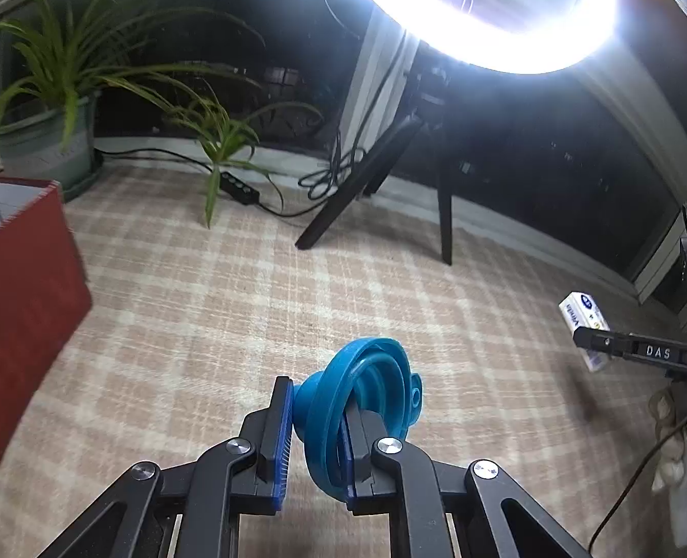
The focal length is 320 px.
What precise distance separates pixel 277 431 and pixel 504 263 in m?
0.420

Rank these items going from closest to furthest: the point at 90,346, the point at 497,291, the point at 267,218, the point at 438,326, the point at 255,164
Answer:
the point at 90,346, the point at 438,326, the point at 267,218, the point at 497,291, the point at 255,164

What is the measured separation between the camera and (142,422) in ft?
0.447

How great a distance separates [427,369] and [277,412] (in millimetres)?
166

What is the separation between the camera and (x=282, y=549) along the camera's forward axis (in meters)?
0.111

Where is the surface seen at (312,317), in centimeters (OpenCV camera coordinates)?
(-2.3, 2.8, 23.4)

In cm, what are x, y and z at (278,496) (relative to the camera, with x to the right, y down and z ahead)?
(-1.4, 5.0, 5.9)

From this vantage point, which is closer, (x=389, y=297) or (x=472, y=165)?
(x=389, y=297)

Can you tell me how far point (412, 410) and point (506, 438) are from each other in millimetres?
131

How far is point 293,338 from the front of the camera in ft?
0.702

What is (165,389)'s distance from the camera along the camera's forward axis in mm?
156

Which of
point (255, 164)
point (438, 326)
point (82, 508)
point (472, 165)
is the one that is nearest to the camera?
point (82, 508)

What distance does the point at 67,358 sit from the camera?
0.464 ft

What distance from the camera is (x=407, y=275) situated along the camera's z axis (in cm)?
30.8

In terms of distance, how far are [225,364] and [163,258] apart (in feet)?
0.382

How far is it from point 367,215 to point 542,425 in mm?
299

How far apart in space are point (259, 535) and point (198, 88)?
1.426ft

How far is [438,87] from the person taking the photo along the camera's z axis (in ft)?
0.750

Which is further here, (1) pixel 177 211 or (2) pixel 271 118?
(2) pixel 271 118

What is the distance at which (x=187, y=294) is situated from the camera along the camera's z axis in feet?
0.701

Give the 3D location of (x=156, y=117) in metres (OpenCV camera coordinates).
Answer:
(-0.255, -0.238, 0.346)

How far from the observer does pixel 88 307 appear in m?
0.170

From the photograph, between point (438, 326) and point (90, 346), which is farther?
point (438, 326)
